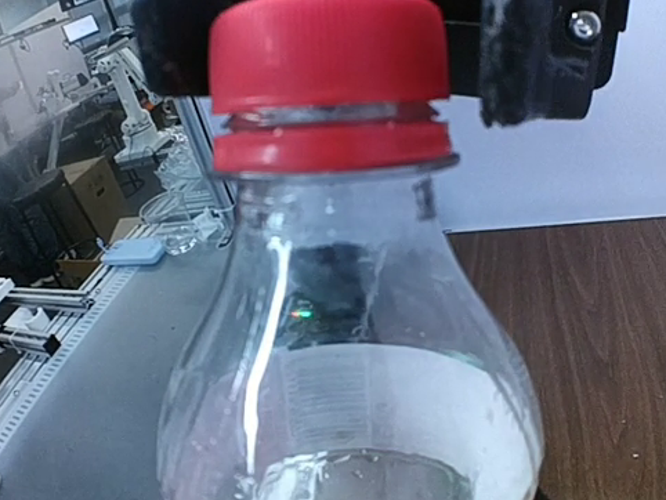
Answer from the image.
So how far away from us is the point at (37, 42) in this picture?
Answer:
116.0 inches
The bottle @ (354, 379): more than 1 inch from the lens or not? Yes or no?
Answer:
yes
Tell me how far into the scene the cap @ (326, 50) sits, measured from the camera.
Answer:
2.2 inches
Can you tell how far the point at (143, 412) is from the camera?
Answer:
20.7 inches
